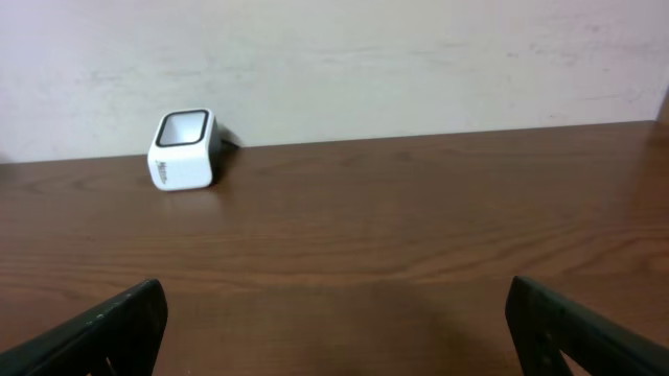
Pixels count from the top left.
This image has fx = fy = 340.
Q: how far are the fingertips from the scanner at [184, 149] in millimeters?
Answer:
449
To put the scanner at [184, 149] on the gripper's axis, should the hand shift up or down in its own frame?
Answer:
down
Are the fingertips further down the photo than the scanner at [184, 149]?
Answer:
yes
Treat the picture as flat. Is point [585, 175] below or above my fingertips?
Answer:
above
